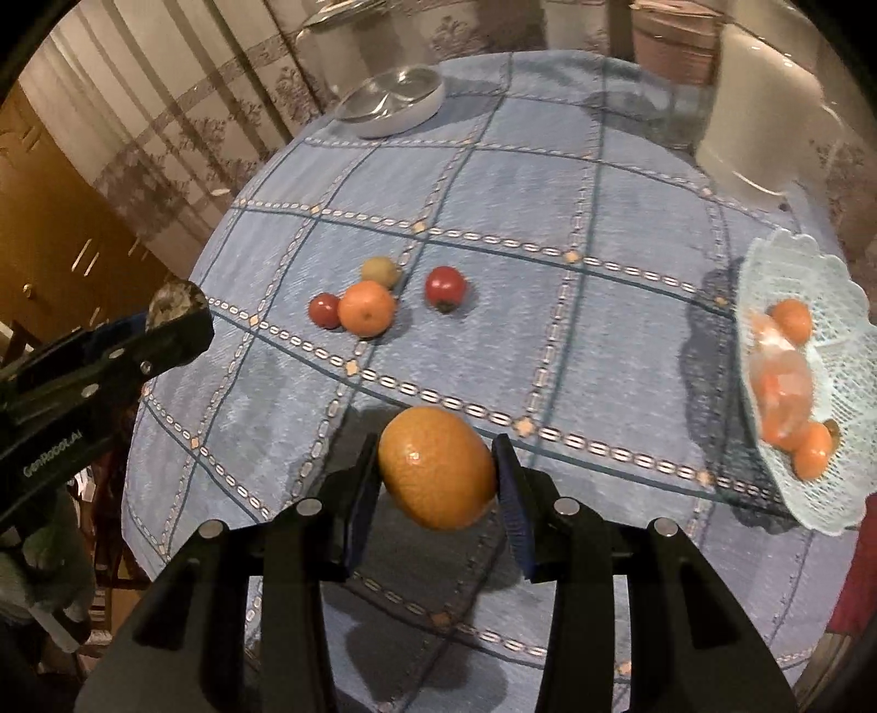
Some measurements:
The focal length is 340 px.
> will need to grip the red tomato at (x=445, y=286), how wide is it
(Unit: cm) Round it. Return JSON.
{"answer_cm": 3}
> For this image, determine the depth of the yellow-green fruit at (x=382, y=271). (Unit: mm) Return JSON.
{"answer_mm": 243}
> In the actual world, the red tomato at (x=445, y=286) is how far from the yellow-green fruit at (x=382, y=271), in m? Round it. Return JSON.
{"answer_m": 0.05}
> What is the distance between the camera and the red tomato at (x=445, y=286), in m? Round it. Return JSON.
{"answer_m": 0.22}
